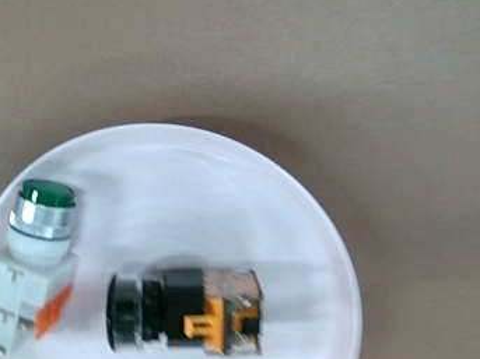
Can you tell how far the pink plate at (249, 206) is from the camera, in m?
0.253 metres

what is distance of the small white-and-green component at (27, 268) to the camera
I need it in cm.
23.6 centimetres

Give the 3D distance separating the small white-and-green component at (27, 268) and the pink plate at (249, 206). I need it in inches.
4.1 inches

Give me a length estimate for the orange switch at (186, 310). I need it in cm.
6.6 centimetres

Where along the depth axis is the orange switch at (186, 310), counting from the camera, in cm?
23.4 centimetres

